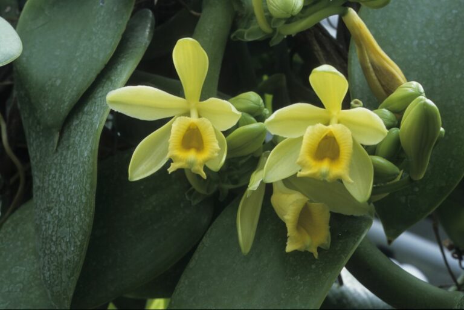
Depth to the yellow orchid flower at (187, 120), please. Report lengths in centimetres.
Close to 66.3 cm.
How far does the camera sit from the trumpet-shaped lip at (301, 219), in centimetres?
About 68.6 cm from the camera.
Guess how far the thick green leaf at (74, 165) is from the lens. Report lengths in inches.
Approximately 27.1 in.
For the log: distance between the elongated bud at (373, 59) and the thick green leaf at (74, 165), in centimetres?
Around 23.6 cm, point to point.
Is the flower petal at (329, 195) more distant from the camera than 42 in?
Nope.
